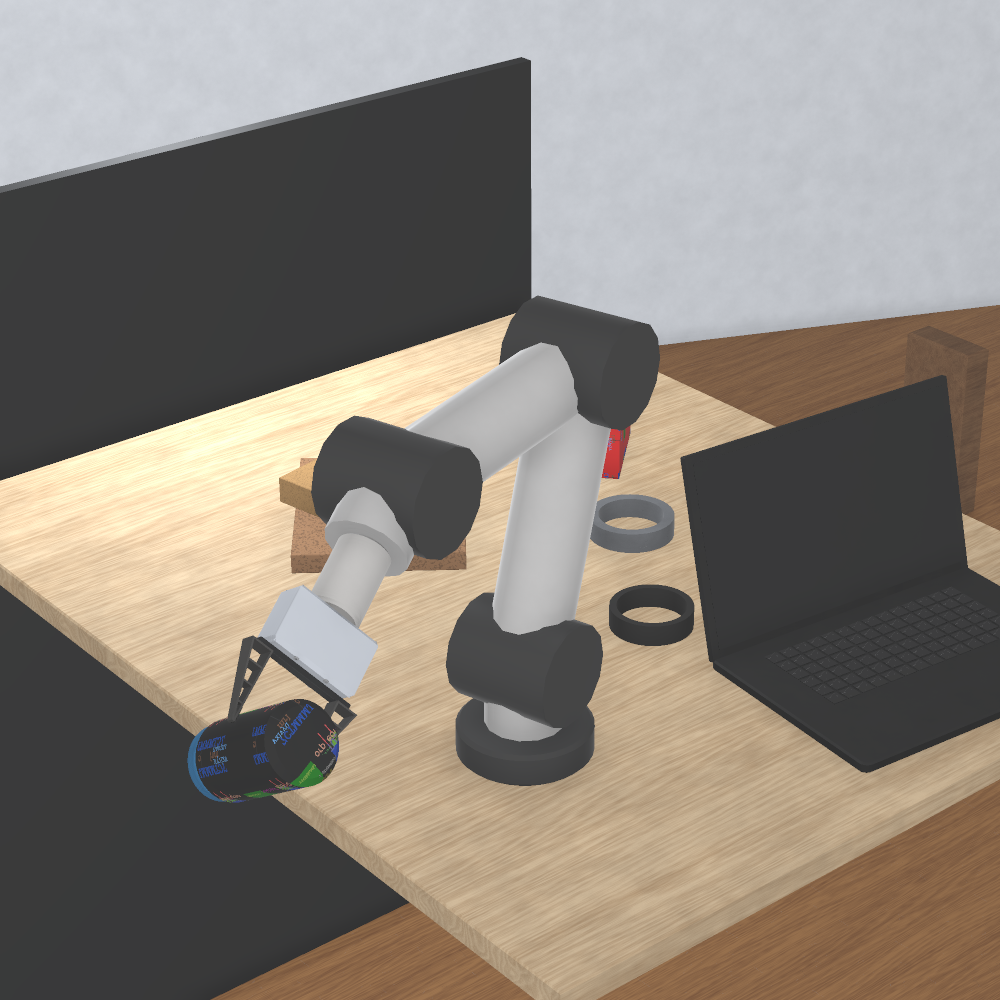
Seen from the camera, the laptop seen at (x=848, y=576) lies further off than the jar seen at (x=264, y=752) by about 0.65 meters.
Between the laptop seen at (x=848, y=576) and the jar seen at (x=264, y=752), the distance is 0.87 meters.
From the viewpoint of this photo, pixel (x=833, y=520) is 2.54 meters away.
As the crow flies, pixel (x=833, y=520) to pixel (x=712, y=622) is 0.18 meters.
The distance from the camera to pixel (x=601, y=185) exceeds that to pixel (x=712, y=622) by 2.82 meters.
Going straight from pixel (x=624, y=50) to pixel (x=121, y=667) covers 2.96 meters.
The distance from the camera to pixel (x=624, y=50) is 5.17 meters.
